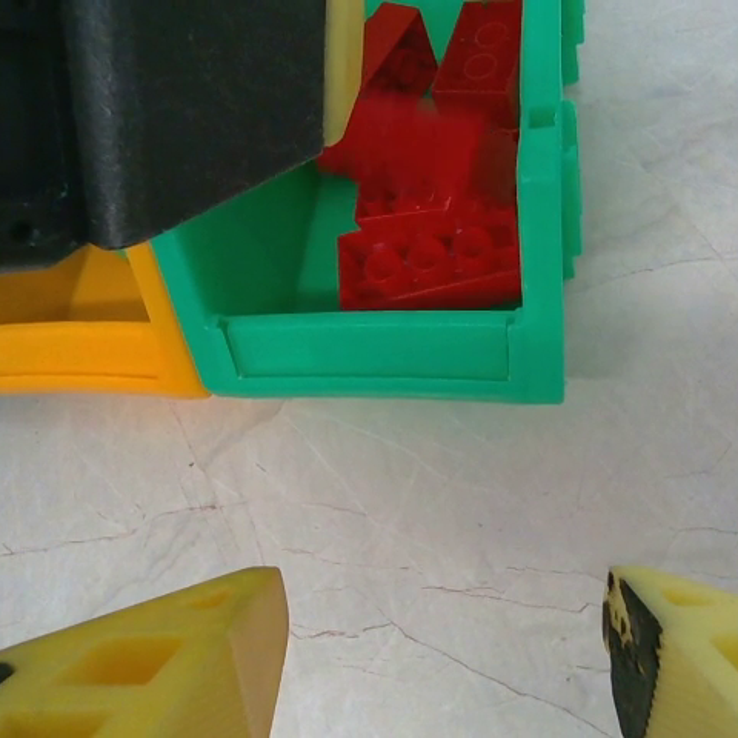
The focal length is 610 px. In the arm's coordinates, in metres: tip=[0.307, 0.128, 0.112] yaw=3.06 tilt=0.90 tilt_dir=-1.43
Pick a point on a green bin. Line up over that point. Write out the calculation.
Green bin: pixel (382, 369)
Where the gripper would land: (532, 615)
Offset right in the picture ≈ -0.036 m
Offset up in the picture ≈ 0.069 m
Picture right, in the arm's axes = (cos(yaw), sin(yaw)) = (cos(3.06), sin(3.06)) = (-0.997, 0.082)
Picture up, in the arm's axes = (-sin(yaw), cos(yaw)) = (-0.082, -0.997)
Move = offset right × picture right + offset up × picture up = -0.036 × (-0.997, 0.082) + 0.069 × (-0.082, -0.997) = (0.030, -0.072) m
Goal = tip + move = (0.307, 0.128) + (0.030, -0.072) = (0.337, 0.056) m
Distance to move = √(0.030² + (-0.072)²) = 0.078 m
Lined up before moving (within 0.02 m)? 0.078 ≥ 0.02, so no
